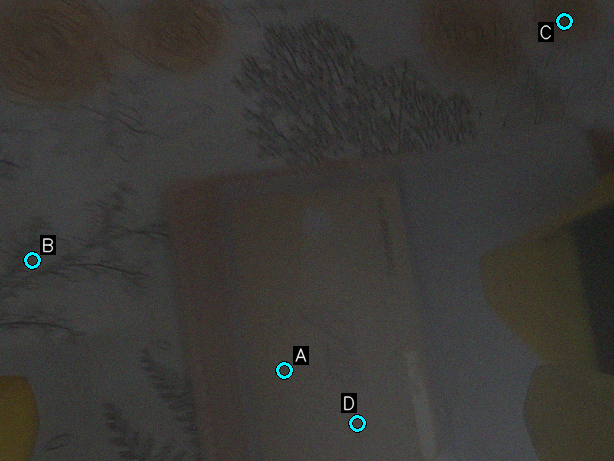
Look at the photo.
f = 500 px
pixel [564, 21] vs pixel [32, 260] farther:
Pixel [564, 21].
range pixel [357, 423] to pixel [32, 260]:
11.0 centimeters.
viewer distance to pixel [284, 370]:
15.5 centimeters.
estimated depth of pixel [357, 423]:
15.6 centimeters.
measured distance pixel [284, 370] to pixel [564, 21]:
16.8 centimeters.
